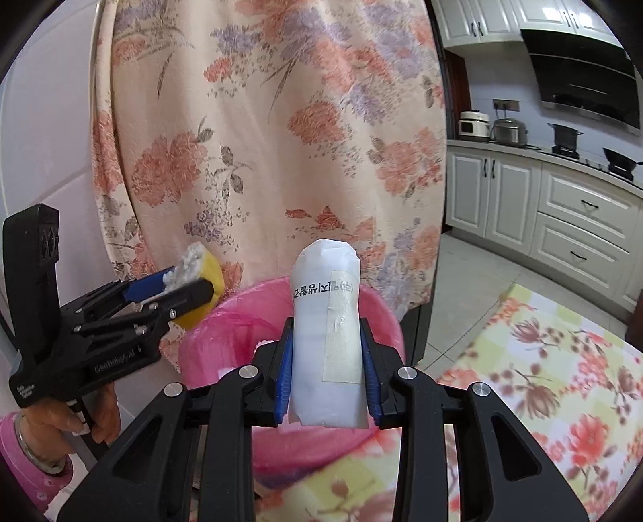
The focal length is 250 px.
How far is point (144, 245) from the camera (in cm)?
27.2
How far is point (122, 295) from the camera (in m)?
0.157
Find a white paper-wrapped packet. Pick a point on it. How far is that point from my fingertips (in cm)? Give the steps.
Where the fingertips would meet: pixel (325, 333), depth ≈ 12.9 cm
White paper-wrapped packet: pixel (326, 392), depth ≈ 8.1 cm
Ahead = object depth − fingertip depth = 8.1 − 12.9 = -4.8 cm
Right of the fingertips ≈ 0.0 cm
Down from the fingertips ≈ 0.9 cm
Distance = √(ahead² + right² + down²) = √((-4.8)² + 0.0² + 0.9²) = 4.9 cm
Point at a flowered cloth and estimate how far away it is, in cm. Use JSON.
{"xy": [257, 129], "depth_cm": 31.3}
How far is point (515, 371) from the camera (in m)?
0.214
